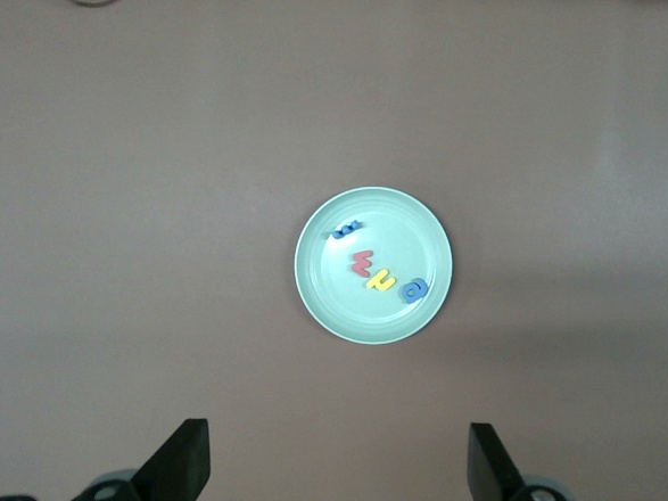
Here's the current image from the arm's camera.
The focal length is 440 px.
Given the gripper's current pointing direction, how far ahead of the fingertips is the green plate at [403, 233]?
Roughly 41.6 centimetres.
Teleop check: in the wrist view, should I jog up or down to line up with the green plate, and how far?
Up: 8.3 centimetres.
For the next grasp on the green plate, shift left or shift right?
Right.
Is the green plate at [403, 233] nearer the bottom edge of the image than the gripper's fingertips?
No.
